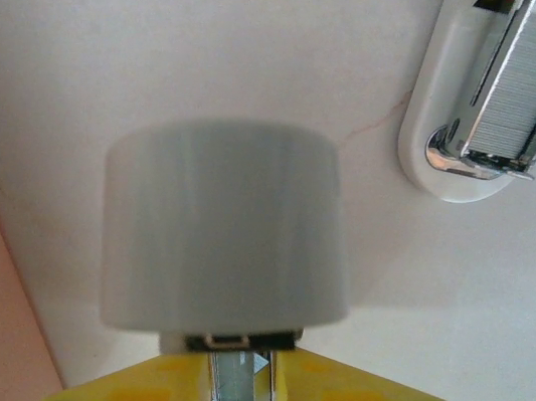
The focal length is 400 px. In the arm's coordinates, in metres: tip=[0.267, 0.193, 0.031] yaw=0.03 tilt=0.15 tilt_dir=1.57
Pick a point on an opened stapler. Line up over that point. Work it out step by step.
Opened stapler: pixel (477, 92)
Going straight down, the gripper lands at: (244, 363)
Gap right in the image ~ 0.045 m
Gap up in the image ~ 0.062 m
Image right, in the arm's axes = (cos(yaw), sin(yaw)) = (cos(0.03), sin(0.03)) = (1.000, 0.030)
Image up, in the arm's axes = (-sin(yaw), cos(yaw)) = (-0.030, 1.000)
Move = gap right * image right + gap up * image up = 0.045 * (1.000, 0.030) + 0.062 * (-0.030, 1.000) = (0.043, 0.063) m
Goal = tip + move = (0.267, 0.193) + (0.043, 0.063) = (0.310, 0.256) m
Distance to move = sqrt(0.043**2 + 0.063**2) = 0.076 m
Lined up before the move (within 0.02 m)? 0.076 >= 0.02, so no
